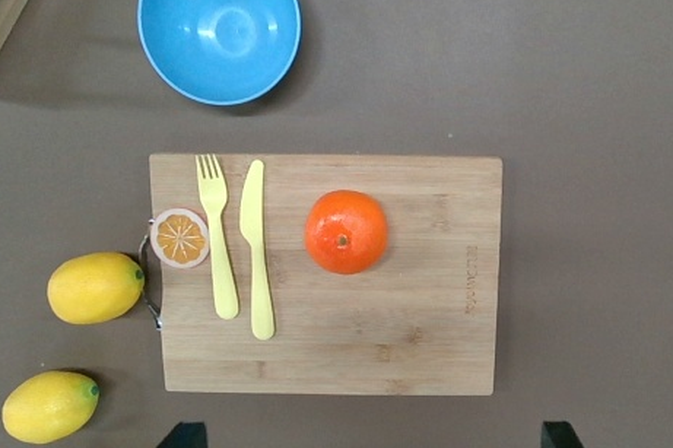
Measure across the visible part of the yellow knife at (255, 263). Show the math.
True size ≈ 16.6 cm
Opposite edges: (249, 167), (261, 339)
Apparent size = sqrt((261 - 249)^2 + (339 - 167)^2) = 172 px
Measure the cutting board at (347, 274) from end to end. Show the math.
True size ≈ 32.1 cm
Opposite edges: (162, 271), (497, 277)
Apparent size = sqrt((497 - 162)^2 + (277 - 271)^2) = 335 px
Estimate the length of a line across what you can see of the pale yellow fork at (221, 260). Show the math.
True size ≈ 15.7 cm
Opposite edges: (208, 155), (229, 319)
Apparent size = sqrt((229 - 208)^2 + (319 - 155)^2) = 165 px
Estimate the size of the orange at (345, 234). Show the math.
True size ≈ 7.3 cm
Opposite edges: (345, 190), (345, 273)
Apparent size = 273 - 190 = 83 px
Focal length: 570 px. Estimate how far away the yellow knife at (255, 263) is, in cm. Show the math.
Depth = focal length * true size / apparent size = 570 * 16.6 / 172 = 55.0 cm
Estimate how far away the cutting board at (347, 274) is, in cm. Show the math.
Depth = focal length * true size / apparent size = 570 * 32.1 / 335 = 54.6 cm
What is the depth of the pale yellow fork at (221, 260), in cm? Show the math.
Depth = focal length * true size / apparent size = 570 * 15.7 / 165 = 54.2 cm
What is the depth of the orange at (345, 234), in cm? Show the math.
Depth = focal length * true size / apparent size = 570 * 7.3 / 83 = 50.1 cm
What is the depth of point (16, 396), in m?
0.525
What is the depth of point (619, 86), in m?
0.529
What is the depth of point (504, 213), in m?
0.548
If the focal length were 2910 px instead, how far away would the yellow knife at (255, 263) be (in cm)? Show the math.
Depth = focal length * true size / apparent size = 2910 * 16.6 / 172 = 280.8 cm
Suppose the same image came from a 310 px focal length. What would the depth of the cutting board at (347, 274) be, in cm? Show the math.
Depth = focal length * true size / apparent size = 310 * 32.1 / 335 = 29.7 cm
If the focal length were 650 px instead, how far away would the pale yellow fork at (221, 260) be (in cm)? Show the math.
Depth = focal length * true size / apparent size = 650 * 15.7 / 165 = 61.8 cm
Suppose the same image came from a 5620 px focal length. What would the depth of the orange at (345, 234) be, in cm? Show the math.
Depth = focal length * true size / apparent size = 5620 * 7.3 / 83 = 494.3 cm
